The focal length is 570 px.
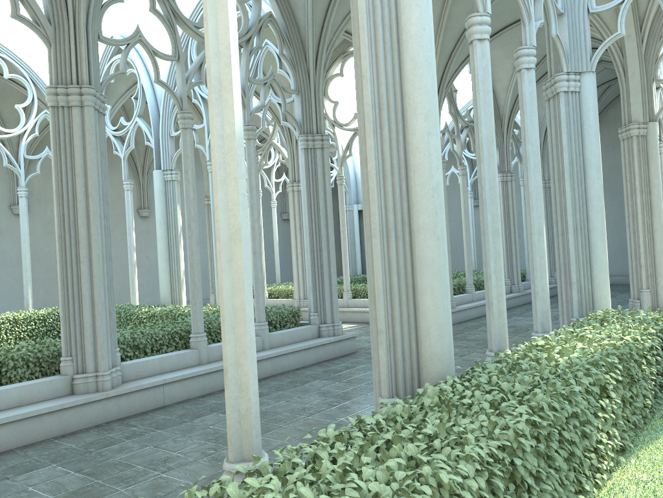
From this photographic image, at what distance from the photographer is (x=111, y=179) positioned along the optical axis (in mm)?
21263

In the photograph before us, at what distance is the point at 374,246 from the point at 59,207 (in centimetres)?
462

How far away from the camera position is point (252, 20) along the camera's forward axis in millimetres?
9809

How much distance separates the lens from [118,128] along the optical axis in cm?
1484

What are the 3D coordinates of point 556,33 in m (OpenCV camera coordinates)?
(2.87, -2.75, 7.33)

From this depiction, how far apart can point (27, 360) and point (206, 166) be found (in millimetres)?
13122

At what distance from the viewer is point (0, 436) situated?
5949 millimetres

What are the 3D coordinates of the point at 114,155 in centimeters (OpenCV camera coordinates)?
(-811, -349, 2143)

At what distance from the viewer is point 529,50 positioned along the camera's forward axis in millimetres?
6526

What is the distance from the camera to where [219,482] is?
245cm

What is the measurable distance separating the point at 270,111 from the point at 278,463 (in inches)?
610

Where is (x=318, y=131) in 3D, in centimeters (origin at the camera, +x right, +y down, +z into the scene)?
(-23, -217, 1065)

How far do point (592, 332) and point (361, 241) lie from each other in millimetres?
20688

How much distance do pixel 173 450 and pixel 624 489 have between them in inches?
156

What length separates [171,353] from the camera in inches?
321

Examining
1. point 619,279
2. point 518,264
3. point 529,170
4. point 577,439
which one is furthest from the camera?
point 619,279

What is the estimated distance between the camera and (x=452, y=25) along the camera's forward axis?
1332cm

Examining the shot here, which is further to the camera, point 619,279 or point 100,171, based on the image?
point 619,279

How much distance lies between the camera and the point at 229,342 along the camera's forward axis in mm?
2916

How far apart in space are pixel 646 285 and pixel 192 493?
1120cm

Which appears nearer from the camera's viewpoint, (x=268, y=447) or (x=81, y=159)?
(x=268, y=447)

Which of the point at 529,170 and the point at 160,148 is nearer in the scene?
the point at 529,170

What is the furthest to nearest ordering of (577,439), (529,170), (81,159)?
(81,159)
(529,170)
(577,439)
